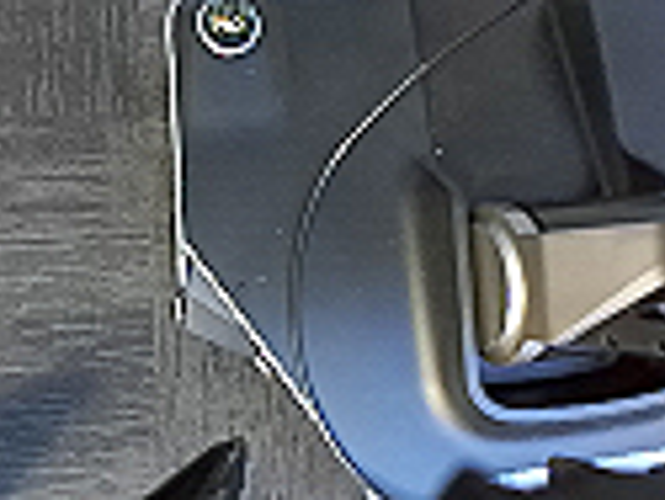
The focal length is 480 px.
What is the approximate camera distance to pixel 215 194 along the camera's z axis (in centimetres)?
40.2

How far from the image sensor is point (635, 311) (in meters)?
0.290

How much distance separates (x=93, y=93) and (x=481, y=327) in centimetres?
59.7

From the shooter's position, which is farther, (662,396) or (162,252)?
(162,252)

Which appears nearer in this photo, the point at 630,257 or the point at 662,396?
the point at 630,257

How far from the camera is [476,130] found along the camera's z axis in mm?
489

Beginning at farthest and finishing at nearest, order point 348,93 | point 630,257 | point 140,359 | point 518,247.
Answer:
point 140,359 > point 348,93 > point 518,247 > point 630,257

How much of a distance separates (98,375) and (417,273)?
1.581 ft

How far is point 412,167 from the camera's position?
43.6 centimetres

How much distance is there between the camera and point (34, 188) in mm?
630

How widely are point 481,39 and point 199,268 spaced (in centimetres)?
38.0

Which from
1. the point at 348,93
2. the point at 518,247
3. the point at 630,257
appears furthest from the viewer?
the point at 348,93

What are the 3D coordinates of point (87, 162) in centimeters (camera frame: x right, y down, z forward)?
(-34.1, -12.3, 64.7)

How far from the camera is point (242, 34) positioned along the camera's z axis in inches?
16.60

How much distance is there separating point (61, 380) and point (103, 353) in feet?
0.218

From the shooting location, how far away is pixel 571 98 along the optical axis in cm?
51.8

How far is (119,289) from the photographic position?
0.648 m

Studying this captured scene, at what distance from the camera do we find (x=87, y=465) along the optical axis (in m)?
0.632

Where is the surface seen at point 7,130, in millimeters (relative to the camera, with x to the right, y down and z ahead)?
(-443, -164, 626)

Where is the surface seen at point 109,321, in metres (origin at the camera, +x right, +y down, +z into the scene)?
(-0.311, 0.100, 0.643)

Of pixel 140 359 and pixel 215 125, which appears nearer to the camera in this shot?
pixel 215 125

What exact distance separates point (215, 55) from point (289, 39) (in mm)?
69

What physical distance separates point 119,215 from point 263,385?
317 mm
